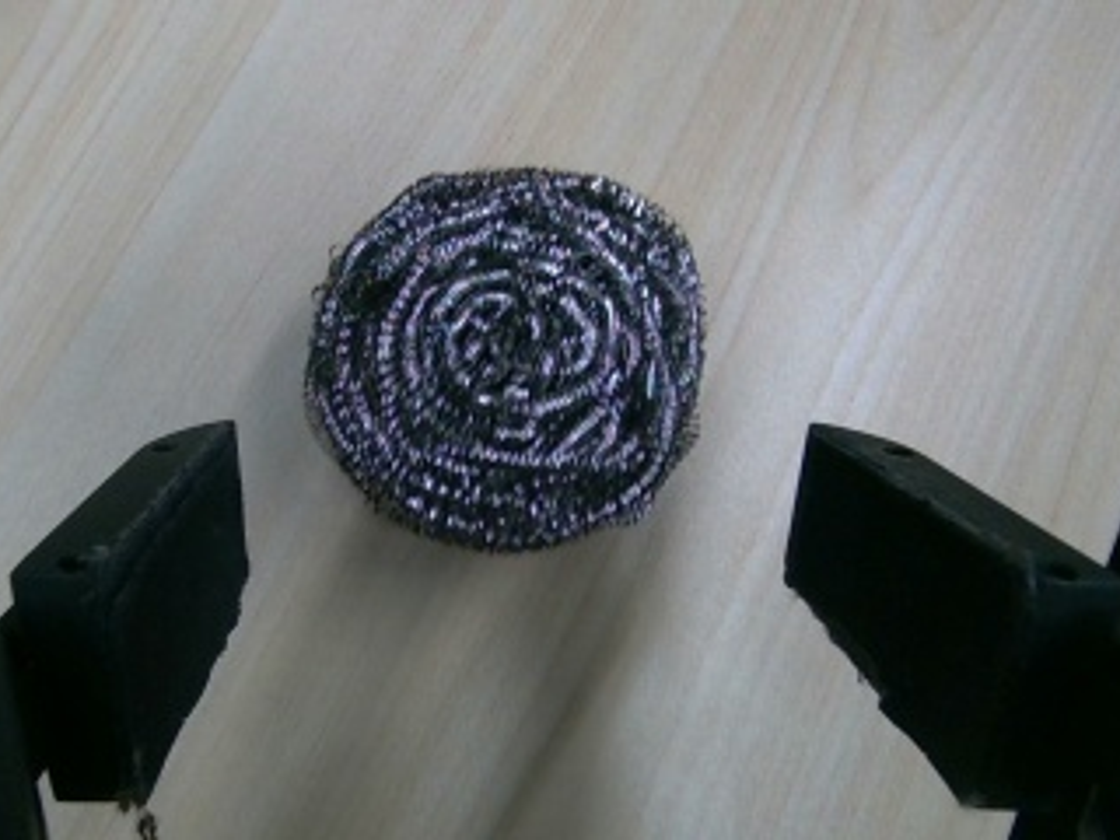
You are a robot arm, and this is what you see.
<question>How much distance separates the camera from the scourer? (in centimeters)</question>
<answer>10.0</answer>
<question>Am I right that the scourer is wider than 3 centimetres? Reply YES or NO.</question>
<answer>YES</answer>
